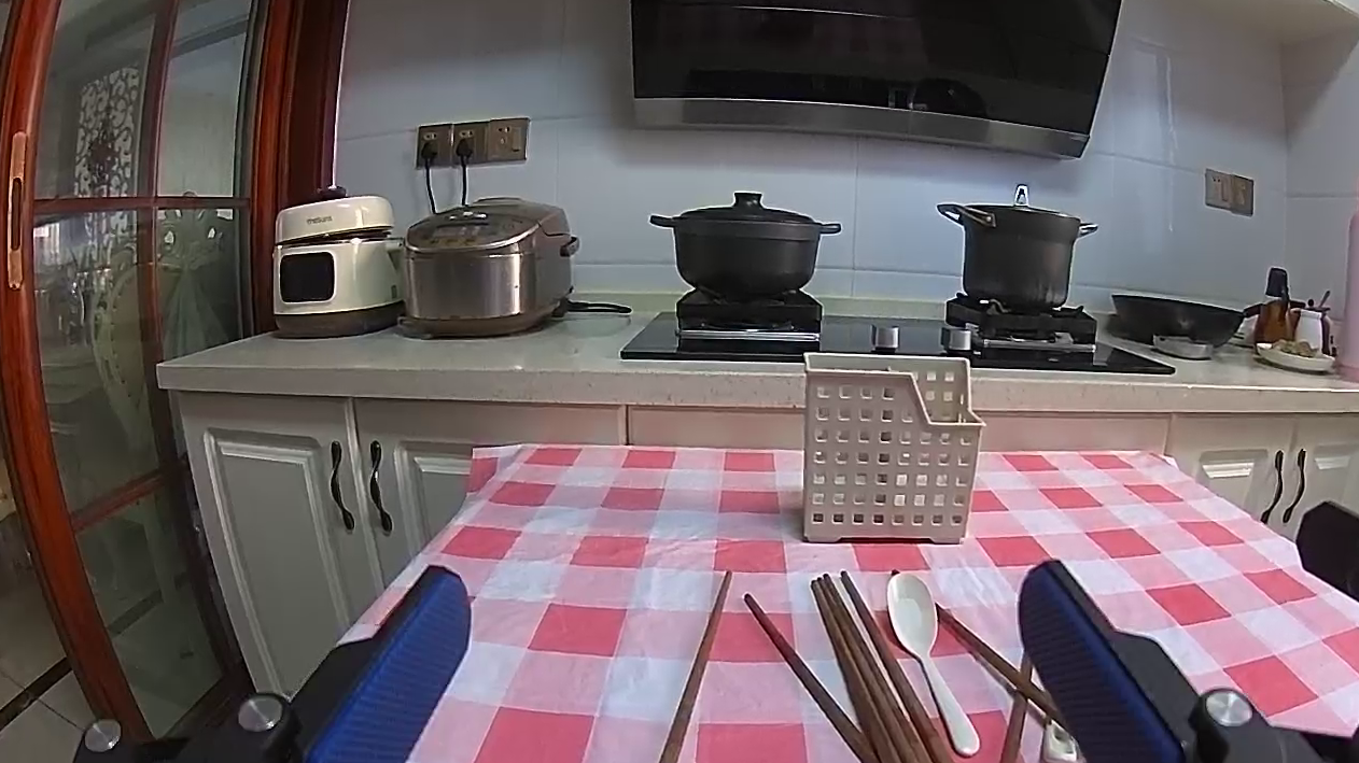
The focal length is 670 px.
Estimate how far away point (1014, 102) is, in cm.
113.5
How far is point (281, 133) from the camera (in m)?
1.145
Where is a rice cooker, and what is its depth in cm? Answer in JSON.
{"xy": [338, 248], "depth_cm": 94.6}
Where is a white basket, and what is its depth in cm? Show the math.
Position in the image: (888, 427)
Opposite edges: (804, 447), (978, 450)
Size in the image = √((978 − 804)² + (450 − 447)²) = 174 px
Actual size ≈ 14.3 cm
Distance from the camera = focal length × actual size ÷ size in the image = 670 × 14.3 ÷ 174 = 55.1 cm
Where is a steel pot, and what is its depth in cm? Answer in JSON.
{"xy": [745, 248], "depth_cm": 95.7}
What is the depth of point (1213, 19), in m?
1.190
